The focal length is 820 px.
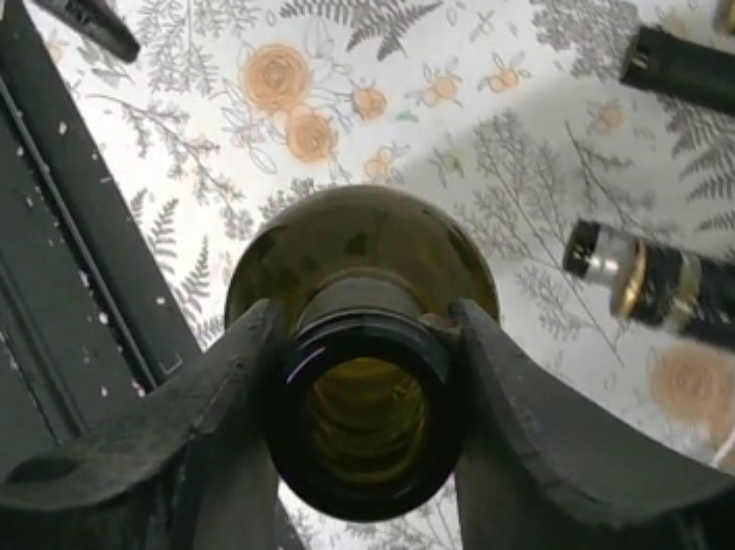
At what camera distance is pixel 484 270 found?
21.3cm

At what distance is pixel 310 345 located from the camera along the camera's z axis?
11.4cm

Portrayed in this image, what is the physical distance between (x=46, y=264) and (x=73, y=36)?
139 millimetres

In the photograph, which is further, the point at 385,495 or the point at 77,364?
the point at 77,364

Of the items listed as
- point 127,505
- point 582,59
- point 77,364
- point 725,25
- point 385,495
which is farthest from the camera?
point 77,364

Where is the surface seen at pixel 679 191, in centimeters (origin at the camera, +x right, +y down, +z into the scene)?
(17.3, -4.6, 44.7)

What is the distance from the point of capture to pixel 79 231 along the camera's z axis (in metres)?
0.490

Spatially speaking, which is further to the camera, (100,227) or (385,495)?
(100,227)

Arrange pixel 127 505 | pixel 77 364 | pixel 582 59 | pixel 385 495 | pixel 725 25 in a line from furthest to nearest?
pixel 77 364
pixel 582 59
pixel 725 25
pixel 385 495
pixel 127 505

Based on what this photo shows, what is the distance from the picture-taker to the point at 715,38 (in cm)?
44.2

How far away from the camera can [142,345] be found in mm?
491

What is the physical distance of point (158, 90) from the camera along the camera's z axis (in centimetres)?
47.8

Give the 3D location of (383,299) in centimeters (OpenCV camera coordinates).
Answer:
(0.2, 0.4, 13.1)

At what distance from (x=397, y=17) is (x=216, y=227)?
0.528 ft

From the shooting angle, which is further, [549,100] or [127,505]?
[549,100]

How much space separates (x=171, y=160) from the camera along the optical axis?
18.84 inches

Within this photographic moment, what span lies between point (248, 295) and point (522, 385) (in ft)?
0.376

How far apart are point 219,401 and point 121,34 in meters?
0.106

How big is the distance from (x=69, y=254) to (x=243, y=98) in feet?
0.459

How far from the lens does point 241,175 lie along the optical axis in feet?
1.555

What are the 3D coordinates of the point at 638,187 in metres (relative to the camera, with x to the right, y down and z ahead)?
(0.151, -0.049, 0.449)

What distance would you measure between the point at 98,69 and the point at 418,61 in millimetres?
192

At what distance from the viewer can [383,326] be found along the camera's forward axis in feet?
0.366
